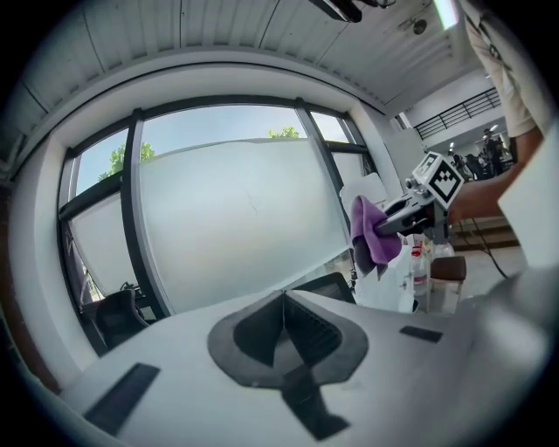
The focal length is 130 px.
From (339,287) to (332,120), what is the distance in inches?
82.16

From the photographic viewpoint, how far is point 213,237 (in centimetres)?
85.2

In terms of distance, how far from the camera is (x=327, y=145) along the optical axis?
4.004ft

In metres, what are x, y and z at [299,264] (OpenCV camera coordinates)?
(0.154, 0.341, 1.062)

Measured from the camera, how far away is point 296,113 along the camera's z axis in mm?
1279

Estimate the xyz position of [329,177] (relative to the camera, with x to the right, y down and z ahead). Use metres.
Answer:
(0.500, -0.476, 1.255)

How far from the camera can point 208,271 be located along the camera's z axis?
31.91 inches

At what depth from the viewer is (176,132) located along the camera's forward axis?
809mm

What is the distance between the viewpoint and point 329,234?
1206 mm

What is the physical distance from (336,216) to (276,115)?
4.121 feet

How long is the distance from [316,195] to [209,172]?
0.940 meters

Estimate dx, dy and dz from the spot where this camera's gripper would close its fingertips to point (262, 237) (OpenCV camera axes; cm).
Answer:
(-14.5, 5.0, 86.6)

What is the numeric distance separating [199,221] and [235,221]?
252 mm

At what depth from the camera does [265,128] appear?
1.109m

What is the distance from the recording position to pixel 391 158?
4.313ft

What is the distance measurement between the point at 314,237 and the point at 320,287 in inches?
26.37

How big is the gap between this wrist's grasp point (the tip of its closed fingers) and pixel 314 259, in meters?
1.085

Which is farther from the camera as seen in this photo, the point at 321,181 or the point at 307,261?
the point at 321,181

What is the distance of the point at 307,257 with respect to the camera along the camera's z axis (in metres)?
1.097

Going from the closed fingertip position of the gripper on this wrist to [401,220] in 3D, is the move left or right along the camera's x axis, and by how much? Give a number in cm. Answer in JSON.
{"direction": "right", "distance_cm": 21.9}

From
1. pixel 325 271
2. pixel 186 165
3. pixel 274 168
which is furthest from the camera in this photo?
pixel 325 271

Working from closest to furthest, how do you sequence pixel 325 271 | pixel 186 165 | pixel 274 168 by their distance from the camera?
1. pixel 186 165
2. pixel 274 168
3. pixel 325 271

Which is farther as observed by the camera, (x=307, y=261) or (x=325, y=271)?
(x=325, y=271)

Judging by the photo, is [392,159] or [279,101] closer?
[279,101]

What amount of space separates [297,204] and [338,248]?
1.984ft

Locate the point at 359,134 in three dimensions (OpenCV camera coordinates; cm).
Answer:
(115.0, -132.1, 153.2)

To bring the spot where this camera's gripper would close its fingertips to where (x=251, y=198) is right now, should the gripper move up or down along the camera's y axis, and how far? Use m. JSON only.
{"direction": "up", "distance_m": 0.248}
